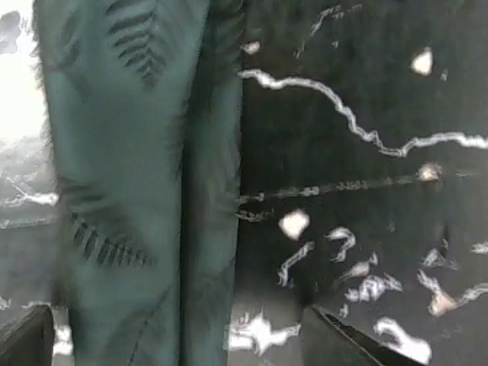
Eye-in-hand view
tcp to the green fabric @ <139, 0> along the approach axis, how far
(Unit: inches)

1.1 inches

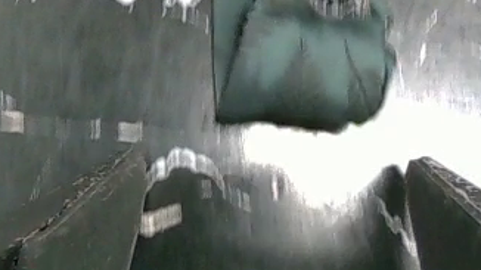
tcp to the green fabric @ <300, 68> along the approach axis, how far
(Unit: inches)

0.9 inches

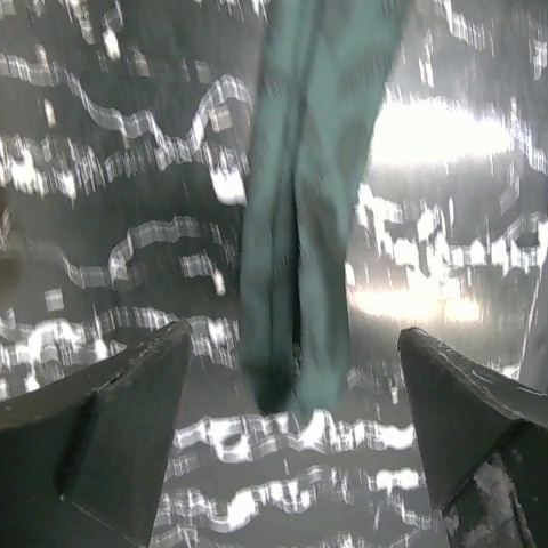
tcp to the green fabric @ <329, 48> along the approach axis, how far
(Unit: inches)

6.4 inches

